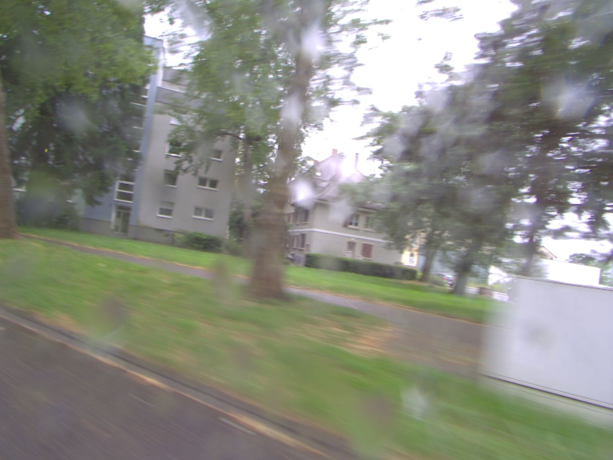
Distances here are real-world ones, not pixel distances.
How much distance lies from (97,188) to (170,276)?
53.6ft

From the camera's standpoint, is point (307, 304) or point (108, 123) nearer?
point (307, 304)

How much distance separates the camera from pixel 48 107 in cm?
2000

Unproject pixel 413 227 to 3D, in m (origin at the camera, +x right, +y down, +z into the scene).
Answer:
(8.63, -0.21, 30.55)

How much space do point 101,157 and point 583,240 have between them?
85.7 feet

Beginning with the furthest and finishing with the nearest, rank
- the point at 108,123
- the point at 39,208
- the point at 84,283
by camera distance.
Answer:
the point at 108,123, the point at 39,208, the point at 84,283

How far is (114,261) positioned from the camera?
1124 centimetres

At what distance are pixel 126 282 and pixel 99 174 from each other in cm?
1858

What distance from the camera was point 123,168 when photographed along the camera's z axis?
93.7ft

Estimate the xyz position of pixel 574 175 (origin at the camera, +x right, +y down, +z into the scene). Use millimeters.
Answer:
(8966, -1757, 12816)

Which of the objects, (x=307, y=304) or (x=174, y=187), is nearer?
(x=307, y=304)

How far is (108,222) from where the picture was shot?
32.4 meters

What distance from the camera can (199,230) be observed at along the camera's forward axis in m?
35.4

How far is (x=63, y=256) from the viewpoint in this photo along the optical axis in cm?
1097

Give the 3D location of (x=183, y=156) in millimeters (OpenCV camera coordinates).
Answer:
(-9741, -5605, 29978)

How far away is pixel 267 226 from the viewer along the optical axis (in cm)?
761

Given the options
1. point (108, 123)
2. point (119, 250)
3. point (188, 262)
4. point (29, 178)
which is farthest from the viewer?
point (108, 123)

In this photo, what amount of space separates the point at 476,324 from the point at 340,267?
1054 inches

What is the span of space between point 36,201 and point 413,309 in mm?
22188

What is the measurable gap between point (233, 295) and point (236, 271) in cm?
653

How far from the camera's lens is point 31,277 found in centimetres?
669

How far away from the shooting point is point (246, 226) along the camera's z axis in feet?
97.4

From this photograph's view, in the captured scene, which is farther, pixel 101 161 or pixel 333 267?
pixel 333 267
